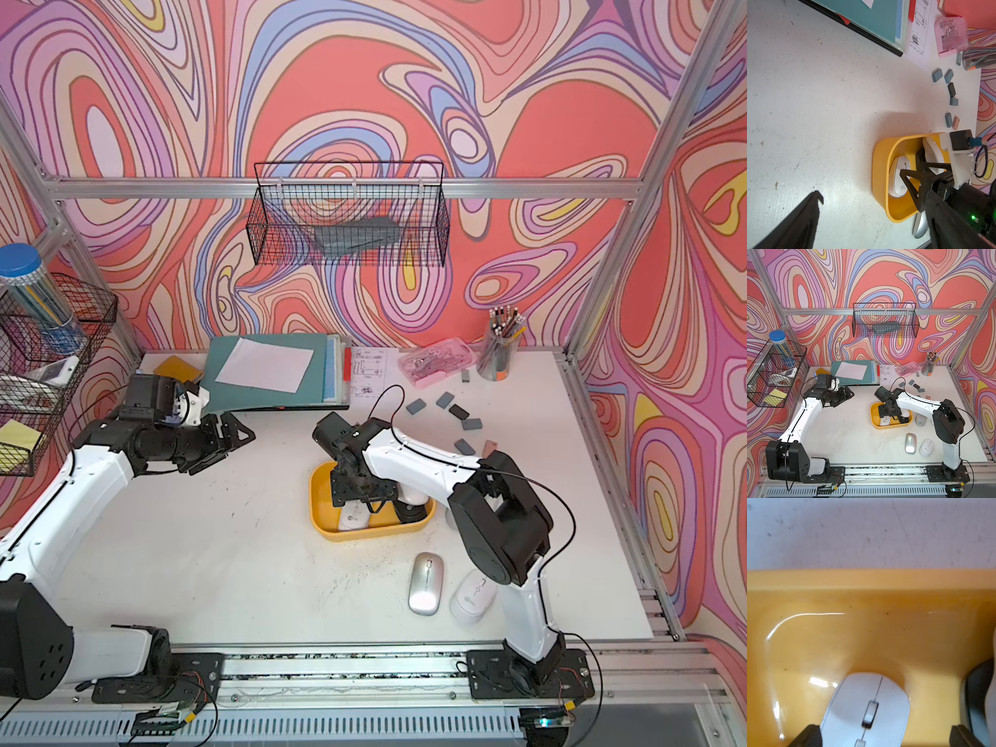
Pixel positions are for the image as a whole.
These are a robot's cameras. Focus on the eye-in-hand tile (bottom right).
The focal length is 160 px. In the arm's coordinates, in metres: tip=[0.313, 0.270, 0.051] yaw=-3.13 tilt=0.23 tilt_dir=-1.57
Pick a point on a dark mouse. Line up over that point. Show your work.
Dark mouse: pixel (975, 698)
Going straight down, the gripper lands at: (893, 716)
Offset right in the image ≈ 0.058 m
Offset up in the image ≈ 0.009 m
Image right, in the arm's axes = (cos(yaw), sin(yaw)) = (cos(-3.13), sin(-3.13)) = (-1.000, -0.012)
Image up, in the arm's axes = (-sin(yaw), cos(yaw)) = (0.012, -1.000)
Move = offset right × image right + offset up × image up = 0.058 × (-1.000, -0.012) + 0.009 × (0.012, -1.000) = (-0.058, -0.010) m
Target = tip + move = (0.313, 0.270) + (-0.058, -0.010) = (0.255, 0.260) m
Length of the move = √((-0.058)² + (-0.010)²) = 0.059 m
Already lined up (within 0.02 m)? 0.059 ≥ 0.02, so no
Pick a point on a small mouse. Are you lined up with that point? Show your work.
Small mouse: pixel (865, 724)
Going straight down, the gripper lands at: (893, 716)
Offset right in the image ≈ -0.018 m
Offset up in the image ≈ -0.004 m
Image right, in the arm's axes = (cos(yaw), sin(yaw)) = (cos(-3.13), sin(-3.13)) = (-1.000, -0.012)
Image up, in the arm's axes = (-sin(yaw), cos(yaw)) = (0.012, -1.000)
Move = offset right × image right + offset up × image up = -0.018 × (-1.000, -0.012) + (-0.004) × (0.012, -1.000) = (0.018, 0.004) m
Target = tip + move = (0.313, 0.270) + (0.018, 0.004) = (0.331, 0.274) m
Length of the move = √(0.018² + 0.004²) = 0.018 m
Lined up (within 0.02 m)? 0.018 < 0.02, so yes
